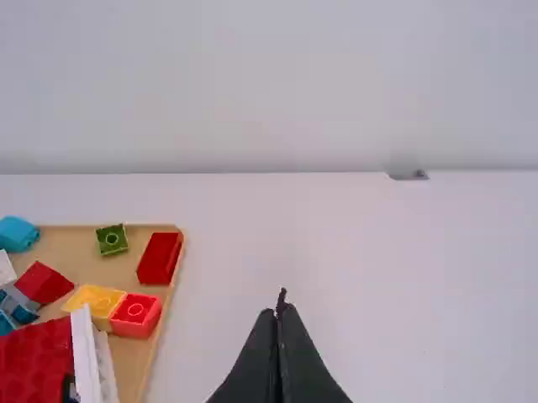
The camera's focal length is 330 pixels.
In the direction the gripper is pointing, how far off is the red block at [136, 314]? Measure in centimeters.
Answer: about 14.6 cm
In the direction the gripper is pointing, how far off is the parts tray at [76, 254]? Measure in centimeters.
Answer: about 24.9 cm
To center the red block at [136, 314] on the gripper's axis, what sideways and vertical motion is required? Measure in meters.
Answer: left 0.124 m, down 0.142 m
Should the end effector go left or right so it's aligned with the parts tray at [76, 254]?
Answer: left
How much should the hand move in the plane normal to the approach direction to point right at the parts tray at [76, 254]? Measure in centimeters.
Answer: left 23.7 cm, down 15.0 cm
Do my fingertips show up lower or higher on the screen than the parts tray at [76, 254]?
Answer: lower
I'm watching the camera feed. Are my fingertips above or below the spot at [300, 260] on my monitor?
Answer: below
